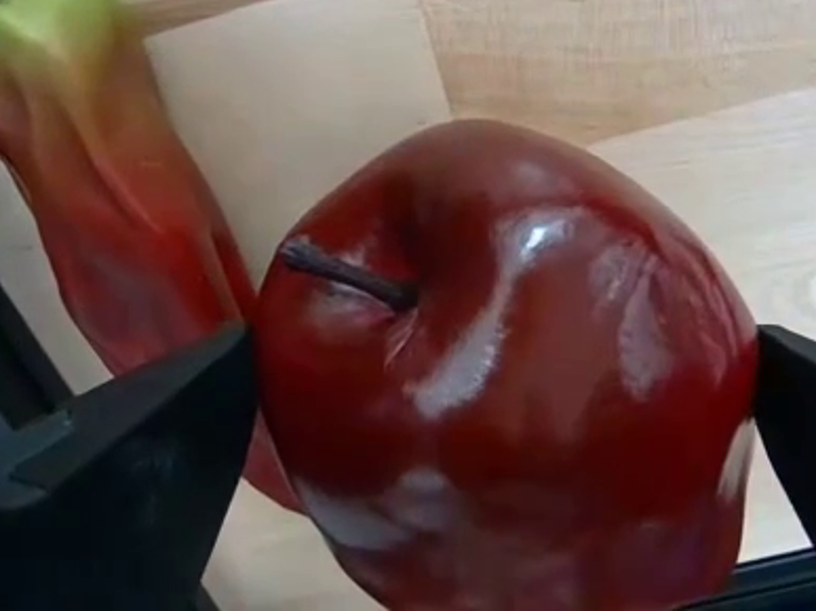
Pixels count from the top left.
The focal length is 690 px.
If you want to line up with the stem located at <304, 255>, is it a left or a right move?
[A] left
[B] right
[A]
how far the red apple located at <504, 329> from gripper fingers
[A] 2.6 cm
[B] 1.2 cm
[A]
